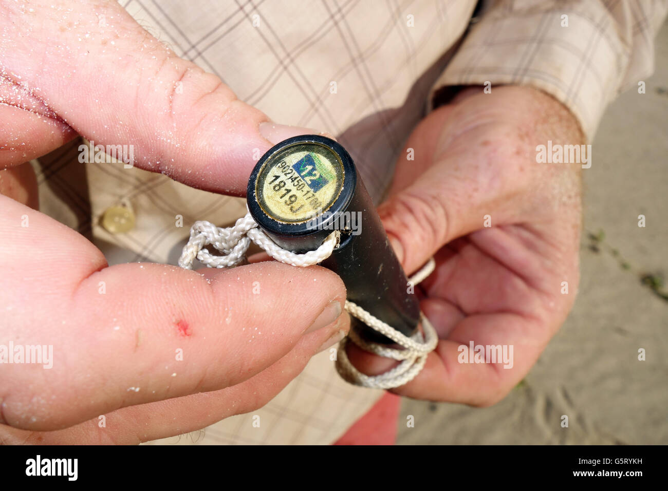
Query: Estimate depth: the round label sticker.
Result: The depth is 16.8cm.
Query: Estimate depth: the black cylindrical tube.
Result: The depth is 16.4cm.
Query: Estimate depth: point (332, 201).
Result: The depth is 16.4cm.
